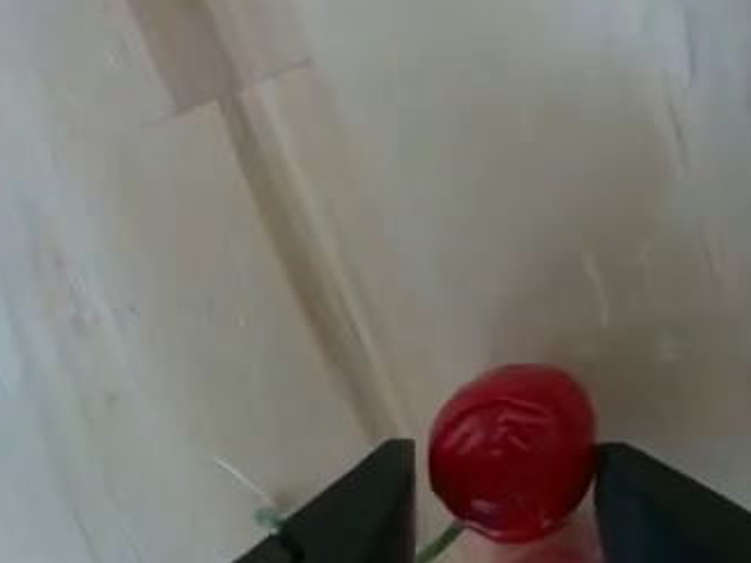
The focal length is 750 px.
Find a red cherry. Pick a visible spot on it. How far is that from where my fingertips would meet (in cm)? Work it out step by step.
Where the fingertips would meet: pixel (509, 473), depth: about 11.0 cm
Red cherry: pixel (508, 451), depth: about 10.7 cm
Ahead = object depth - fingertip depth = 10.7 - 11.0 = -0.3 cm
Right of the fingertips: about 0.0 cm
Down from the fingertips: about -0.3 cm
Total distance = sqrt(ahead^2 + right^2 + down^2) = sqrt((-0.3)^2 + 0.0^2 + (-0.3)^2) = 0.4 cm
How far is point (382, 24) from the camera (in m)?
0.119
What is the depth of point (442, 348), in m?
0.128
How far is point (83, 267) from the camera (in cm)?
13.5
